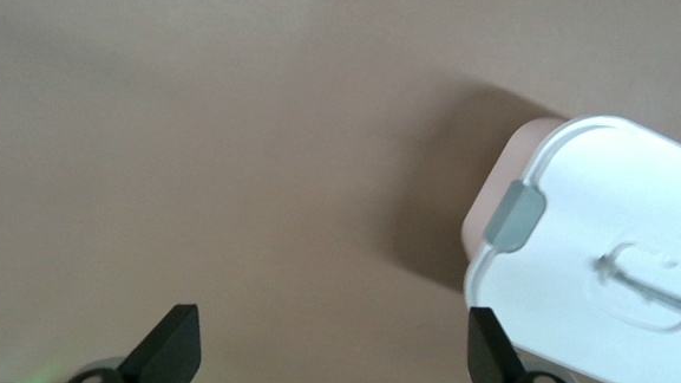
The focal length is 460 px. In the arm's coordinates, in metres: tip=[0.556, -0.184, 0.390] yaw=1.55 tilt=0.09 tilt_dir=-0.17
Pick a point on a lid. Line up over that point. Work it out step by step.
Lid: pixel (602, 268)
Spot straight below the gripper: (359, 156)
Offset right in the image ~ 0.231 m
Offset up in the image ~ -0.091 m
Image right, in the arm's axes = (cos(yaw), sin(yaw)) = (cos(1.55), sin(1.55)) = (0.021, 1.000)
Image up, in the arm's axes = (-sin(yaw), cos(yaw)) = (-1.000, 0.021)
Move = offset right * image right + offset up * image up = 0.231 * (0.021, 1.000) + (-0.091) * (-1.000, 0.021) = (0.096, 0.229) m
Goal = tip + move = (0.556, -0.184) + (0.096, 0.229) = (0.652, 0.045) m
Length of the move = sqrt(0.096**2 + 0.229**2) = 0.248 m
Lined up already (within 0.02 m)? 0.248 >= 0.02, so no
